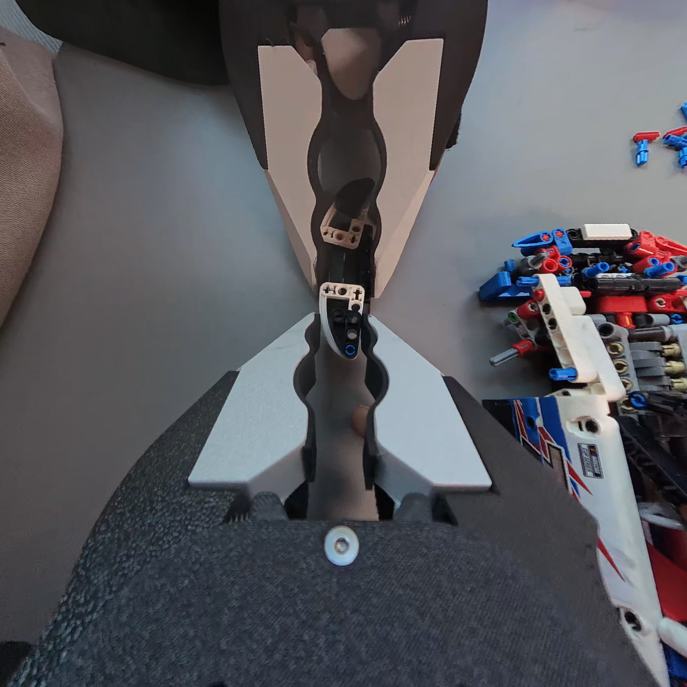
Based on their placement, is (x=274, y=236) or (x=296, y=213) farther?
(x=274, y=236)

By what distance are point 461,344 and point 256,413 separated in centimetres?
12.6

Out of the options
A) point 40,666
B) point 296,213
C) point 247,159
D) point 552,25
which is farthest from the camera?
point 552,25

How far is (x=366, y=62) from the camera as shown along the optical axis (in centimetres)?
12.7

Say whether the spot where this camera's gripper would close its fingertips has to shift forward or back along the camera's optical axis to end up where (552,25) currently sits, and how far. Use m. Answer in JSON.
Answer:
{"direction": "forward", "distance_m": 0.066}

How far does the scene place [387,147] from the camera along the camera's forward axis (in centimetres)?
12.0

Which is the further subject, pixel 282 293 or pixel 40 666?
pixel 282 293

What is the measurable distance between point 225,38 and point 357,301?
0.377ft

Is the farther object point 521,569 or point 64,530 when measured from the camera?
point 64,530

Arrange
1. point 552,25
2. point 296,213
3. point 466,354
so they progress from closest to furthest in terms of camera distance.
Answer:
1. point 296,213
2. point 466,354
3. point 552,25

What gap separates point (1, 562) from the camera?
13.5 centimetres

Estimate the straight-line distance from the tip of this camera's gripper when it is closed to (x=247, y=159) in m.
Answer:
0.126

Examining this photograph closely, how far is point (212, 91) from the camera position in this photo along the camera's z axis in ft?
0.647

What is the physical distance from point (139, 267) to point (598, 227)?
25.5 centimetres

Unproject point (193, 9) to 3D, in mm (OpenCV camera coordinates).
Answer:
(-97, -216, 186)

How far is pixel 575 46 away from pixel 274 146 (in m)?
0.261

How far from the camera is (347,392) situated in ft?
0.515

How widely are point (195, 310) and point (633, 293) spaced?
228 mm

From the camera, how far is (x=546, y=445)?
12.6 centimetres

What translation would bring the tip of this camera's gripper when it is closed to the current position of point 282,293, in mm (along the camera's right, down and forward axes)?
(-35, -15, 15)

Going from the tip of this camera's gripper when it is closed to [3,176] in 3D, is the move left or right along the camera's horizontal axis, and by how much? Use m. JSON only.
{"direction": "left", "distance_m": 0.183}

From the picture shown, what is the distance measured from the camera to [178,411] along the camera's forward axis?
152mm

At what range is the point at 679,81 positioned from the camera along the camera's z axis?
21.0cm

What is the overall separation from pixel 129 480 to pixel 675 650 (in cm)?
17.5

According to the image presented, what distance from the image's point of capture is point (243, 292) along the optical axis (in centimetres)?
16.8

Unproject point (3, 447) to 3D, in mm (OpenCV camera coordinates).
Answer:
(-172, 53, 146)

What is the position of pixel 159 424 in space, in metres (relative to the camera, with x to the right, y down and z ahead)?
(-0.096, 0.042, 0.151)
